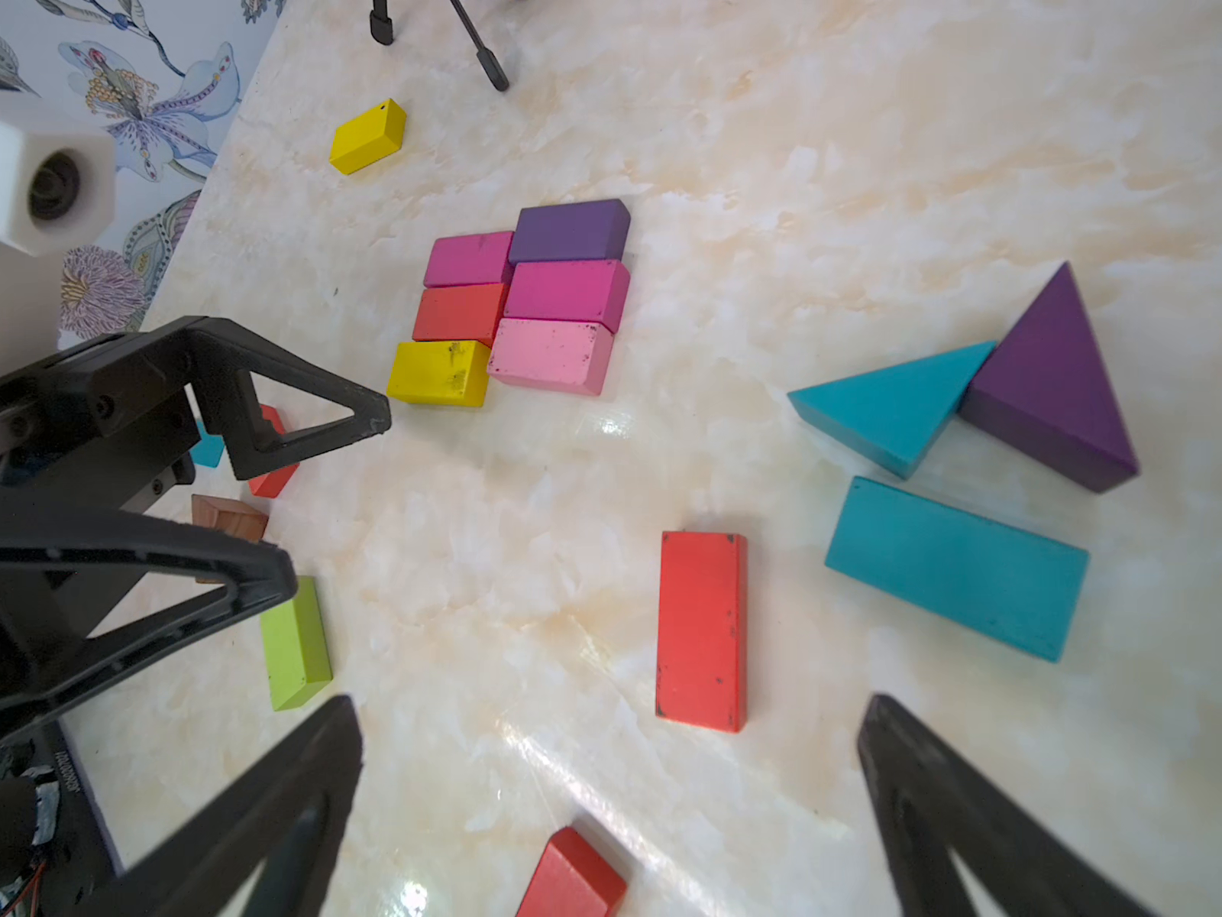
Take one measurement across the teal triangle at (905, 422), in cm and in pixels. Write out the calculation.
Real span ≈ 2.9 cm
Edge pixels: (891, 367), (916, 465)
Span in the image = √((916 - 891)² + (465 - 367)²) = 101 px
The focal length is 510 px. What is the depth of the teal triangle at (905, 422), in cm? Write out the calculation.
Depth = focal length × real span / span in the image = 510 × 2.9 / 101 = 14.6 cm
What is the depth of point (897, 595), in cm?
15.6
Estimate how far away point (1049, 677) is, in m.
0.147
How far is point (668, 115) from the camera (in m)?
0.261
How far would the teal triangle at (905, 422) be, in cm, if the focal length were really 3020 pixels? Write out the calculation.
Depth = focal length × real span / span in the image = 3020 × 2.9 / 101 = 86.7 cm
